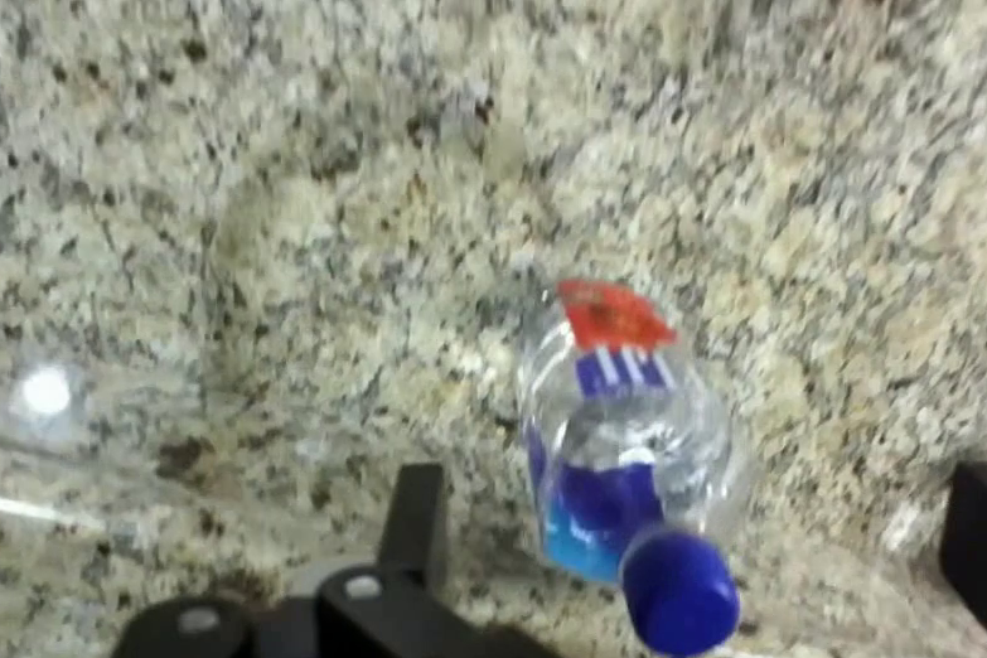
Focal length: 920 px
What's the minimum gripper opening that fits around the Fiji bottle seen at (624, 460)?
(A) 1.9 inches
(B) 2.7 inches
B

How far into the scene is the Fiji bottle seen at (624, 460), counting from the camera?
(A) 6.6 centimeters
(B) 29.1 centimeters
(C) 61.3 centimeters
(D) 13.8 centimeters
B

